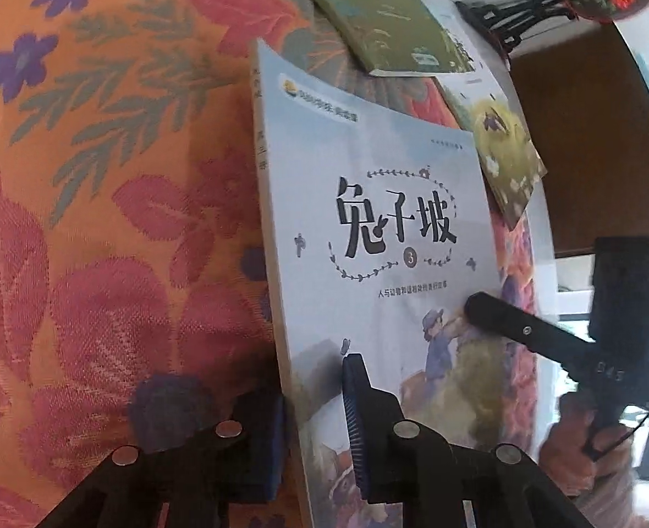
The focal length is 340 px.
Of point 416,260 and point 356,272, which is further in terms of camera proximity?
point 416,260

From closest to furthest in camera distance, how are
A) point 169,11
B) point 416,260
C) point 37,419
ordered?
point 37,419 → point 169,11 → point 416,260

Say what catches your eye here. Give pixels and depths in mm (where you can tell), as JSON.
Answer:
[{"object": "orange flowered tablecloth", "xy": [54, 197], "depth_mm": 80}, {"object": "yellow-green picture book", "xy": [510, 153], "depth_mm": 292}, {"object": "black stand", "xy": [534, 15]}]

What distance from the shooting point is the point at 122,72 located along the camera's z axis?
0.096 meters

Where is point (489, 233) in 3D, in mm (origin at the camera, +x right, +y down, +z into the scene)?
(114, -22, 214)

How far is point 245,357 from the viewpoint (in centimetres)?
11.7

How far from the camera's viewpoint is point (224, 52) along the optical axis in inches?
4.90

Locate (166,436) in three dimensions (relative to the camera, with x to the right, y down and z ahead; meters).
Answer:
(-0.053, 0.058, 0.094)

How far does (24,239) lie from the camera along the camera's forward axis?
0.239 feet

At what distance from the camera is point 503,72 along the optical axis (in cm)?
42.3

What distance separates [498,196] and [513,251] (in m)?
0.059

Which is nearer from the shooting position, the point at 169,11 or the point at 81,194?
the point at 81,194

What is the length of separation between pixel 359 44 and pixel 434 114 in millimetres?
80

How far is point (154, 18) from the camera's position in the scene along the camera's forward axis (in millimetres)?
103

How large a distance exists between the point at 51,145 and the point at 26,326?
59 mm

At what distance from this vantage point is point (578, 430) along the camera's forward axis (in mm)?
186

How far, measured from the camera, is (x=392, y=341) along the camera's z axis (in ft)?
0.486

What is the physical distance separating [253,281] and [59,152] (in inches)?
3.36
